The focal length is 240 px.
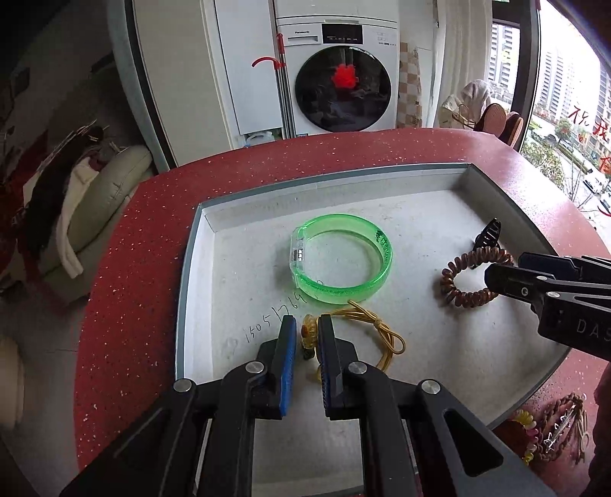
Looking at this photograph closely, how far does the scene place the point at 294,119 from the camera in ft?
3.379

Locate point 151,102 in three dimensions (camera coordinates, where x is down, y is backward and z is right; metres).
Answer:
(-0.608, -0.599, -0.600)

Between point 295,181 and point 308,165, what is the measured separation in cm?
9.9

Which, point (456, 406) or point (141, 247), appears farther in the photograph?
point (141, 247)

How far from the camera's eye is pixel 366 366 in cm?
7.4

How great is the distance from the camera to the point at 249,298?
16.1 centimetres

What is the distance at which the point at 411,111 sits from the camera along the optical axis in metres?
1.080

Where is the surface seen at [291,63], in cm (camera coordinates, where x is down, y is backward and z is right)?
(-90.6, -79.8, -7.6)

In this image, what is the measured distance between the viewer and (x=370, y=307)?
0.147 meters

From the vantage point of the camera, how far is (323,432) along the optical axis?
103 millimetres

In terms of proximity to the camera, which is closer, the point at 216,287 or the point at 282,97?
the point at 216,287

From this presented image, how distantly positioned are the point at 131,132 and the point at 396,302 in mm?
1220

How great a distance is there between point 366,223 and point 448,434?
15.4 centimetres

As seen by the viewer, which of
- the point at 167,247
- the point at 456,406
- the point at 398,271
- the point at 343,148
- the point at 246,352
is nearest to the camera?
the point at 456,406

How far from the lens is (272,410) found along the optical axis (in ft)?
0.201

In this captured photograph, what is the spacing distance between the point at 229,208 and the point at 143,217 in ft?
0.534

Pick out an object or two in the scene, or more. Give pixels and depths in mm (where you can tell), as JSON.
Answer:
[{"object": "yellow cord bracelet", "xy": [376, 336]}, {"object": "red bench", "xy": [126, 290], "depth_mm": 181}, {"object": "tray", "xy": [199, 244], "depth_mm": 168}, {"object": "green bangle", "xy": [342, 260]}]

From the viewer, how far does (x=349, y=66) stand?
82.9 centimetres
